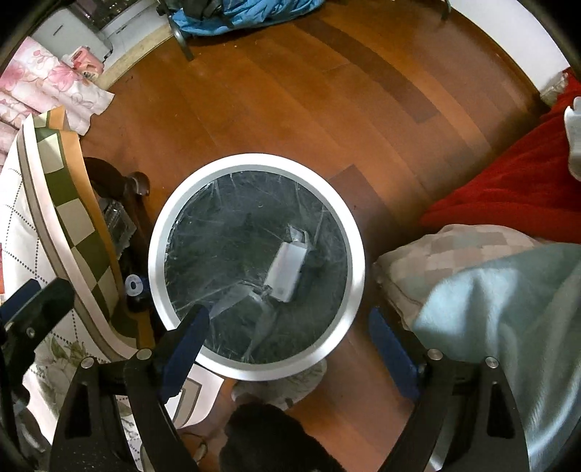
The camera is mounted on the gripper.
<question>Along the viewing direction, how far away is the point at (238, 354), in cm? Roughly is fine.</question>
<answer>around 25 cm</answer>
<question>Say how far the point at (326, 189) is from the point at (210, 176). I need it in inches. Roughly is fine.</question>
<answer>around 5 in</answer>
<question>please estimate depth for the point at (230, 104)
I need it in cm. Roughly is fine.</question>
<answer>around 53 cm</answer>
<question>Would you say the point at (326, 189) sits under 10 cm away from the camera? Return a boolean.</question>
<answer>false</answer>
